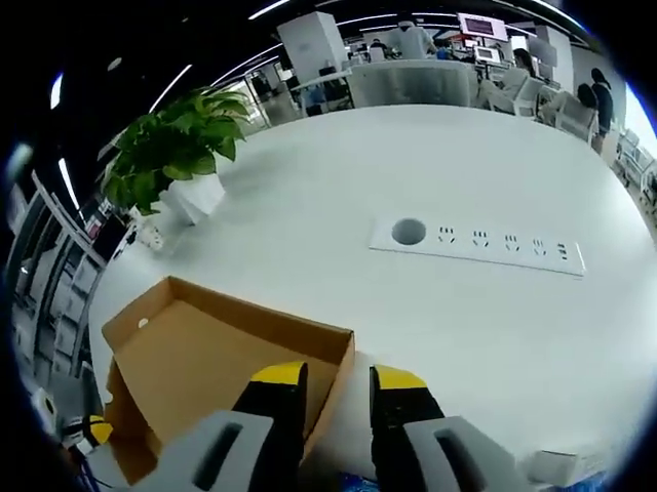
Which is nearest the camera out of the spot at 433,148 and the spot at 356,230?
The spot at 356,230 is in front.
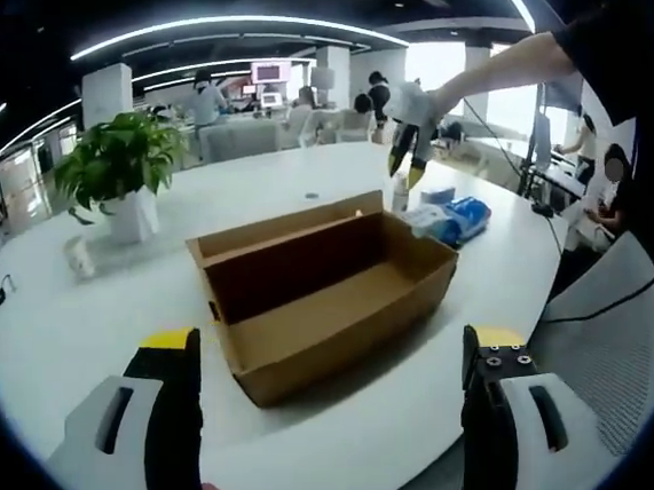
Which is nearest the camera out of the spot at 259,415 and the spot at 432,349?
The spot at 259,415 is in front.
